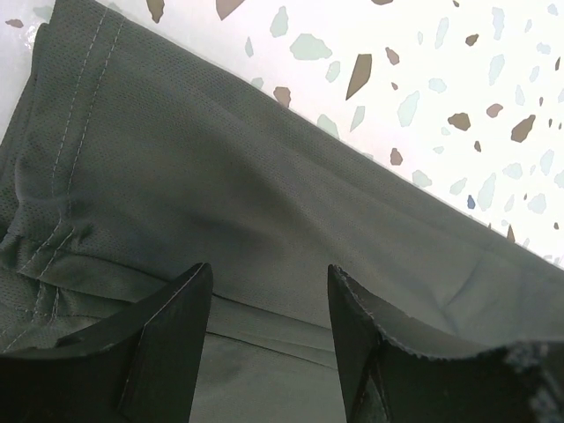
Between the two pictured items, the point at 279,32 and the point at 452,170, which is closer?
the point at 279,32

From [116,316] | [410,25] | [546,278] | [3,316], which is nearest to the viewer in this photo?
[116,316]

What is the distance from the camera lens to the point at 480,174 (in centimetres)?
23.2

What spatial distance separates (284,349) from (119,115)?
15.5cm

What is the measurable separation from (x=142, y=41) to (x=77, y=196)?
7.0 cm

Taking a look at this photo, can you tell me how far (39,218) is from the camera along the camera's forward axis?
13.6cm

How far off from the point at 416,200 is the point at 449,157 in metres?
0.036

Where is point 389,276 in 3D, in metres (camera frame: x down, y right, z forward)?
(0.040, 0.066, 0.223)

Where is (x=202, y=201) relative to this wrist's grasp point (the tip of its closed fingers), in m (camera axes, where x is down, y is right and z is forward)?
(-0.031, -0.034, 0.021)

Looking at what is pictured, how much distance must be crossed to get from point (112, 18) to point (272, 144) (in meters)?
0.085

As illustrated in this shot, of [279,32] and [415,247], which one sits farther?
[415,247]

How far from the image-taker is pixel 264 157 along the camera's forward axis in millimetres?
176

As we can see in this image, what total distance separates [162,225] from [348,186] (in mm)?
102

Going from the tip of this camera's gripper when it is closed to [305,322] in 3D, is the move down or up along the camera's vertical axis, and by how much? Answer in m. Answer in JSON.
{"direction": "down", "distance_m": 0.041}

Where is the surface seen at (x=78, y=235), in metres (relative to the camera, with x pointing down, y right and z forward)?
(0.009, -0.089, 0.145)

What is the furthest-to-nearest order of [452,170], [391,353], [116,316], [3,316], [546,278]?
[546,278], [452,170], [3,316], [116,316], [391,353]

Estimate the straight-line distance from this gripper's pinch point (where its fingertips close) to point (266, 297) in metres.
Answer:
0.052

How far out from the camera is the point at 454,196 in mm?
228

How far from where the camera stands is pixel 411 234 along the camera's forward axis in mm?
222

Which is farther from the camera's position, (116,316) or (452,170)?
(452,170)

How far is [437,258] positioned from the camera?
235 mm

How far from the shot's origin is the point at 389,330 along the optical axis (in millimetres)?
79

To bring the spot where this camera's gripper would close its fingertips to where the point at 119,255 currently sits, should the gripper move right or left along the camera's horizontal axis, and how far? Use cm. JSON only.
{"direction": "left", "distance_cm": 6.8}

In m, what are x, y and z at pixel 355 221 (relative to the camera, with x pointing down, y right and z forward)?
(0.004, 0.040, 0.204)

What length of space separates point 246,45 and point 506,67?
0.562 ft

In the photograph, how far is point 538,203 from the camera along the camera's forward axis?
0.851 feet

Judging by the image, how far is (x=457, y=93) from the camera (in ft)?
0.689
